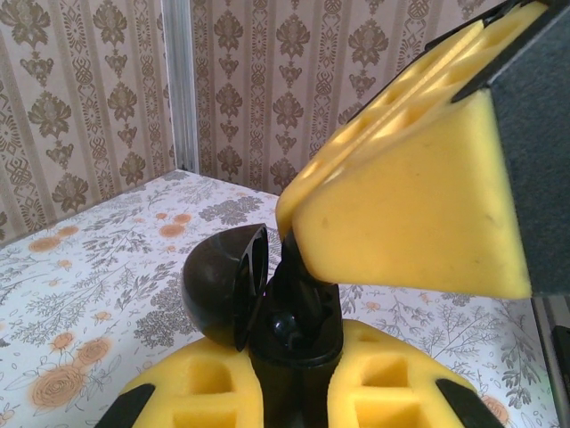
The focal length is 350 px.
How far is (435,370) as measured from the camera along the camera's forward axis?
69mm

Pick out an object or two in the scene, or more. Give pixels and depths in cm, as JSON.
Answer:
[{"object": "charging case", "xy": [289, 334], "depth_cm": 7.7}, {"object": "domed lid", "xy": [218, 285], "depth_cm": 7.1}]

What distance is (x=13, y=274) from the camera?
452 millimetres

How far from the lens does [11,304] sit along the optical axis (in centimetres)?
40.5

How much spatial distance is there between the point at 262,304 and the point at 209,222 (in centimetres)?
53.3

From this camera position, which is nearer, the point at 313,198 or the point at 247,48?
the point at 313,198

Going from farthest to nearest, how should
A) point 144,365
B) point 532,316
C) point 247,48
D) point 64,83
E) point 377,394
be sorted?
point 247,48 → point 64,83 → point 532,316 → point 144,365 → point 377,394

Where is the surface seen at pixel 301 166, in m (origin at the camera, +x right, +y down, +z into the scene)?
(0.028, -0.102, 0.735)

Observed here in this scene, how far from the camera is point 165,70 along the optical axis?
73.9cm

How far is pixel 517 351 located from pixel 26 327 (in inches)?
21.75

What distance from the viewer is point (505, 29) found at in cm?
6.7

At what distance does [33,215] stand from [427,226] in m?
0.68

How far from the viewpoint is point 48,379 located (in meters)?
0.33

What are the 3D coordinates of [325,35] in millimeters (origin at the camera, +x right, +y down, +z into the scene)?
(66, -315, 607)

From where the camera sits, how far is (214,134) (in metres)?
0.80

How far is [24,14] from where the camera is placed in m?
0.49

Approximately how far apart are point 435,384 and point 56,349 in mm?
409
